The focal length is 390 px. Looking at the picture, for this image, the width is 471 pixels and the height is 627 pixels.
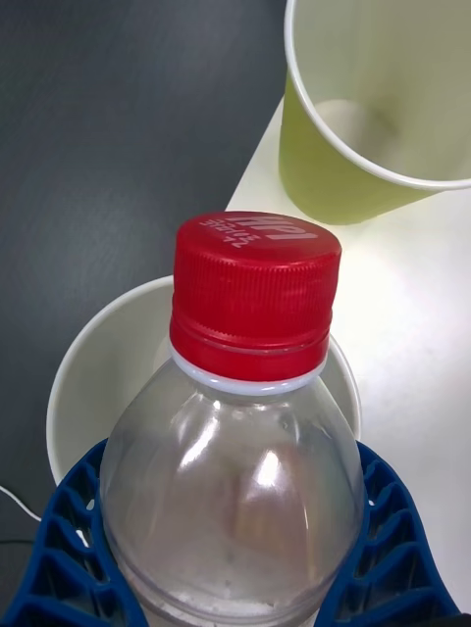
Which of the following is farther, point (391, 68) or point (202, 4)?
point (202, 4)

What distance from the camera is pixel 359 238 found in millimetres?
487

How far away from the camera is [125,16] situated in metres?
1.204

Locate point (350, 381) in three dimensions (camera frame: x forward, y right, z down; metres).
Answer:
(0.257, 0.078, 0.044)

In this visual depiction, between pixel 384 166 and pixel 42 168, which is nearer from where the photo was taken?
pixel 384 166

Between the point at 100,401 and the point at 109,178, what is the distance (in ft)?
3.515

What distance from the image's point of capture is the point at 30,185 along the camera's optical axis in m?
1.227

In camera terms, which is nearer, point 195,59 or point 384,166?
point 384,166

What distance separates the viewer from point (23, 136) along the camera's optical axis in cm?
122.6

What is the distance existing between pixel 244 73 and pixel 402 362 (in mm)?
1115

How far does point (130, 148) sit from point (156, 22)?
406mm

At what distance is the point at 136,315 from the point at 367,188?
0.200m

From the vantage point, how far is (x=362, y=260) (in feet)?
1.600

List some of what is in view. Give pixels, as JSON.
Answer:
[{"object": "plastic bottle", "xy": [245, 392]}]

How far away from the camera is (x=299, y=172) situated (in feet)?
1.227

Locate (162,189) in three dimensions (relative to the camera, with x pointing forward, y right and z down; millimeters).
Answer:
(1216, -226, -399)

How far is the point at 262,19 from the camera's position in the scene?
1.201m

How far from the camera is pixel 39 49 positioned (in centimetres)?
121.8
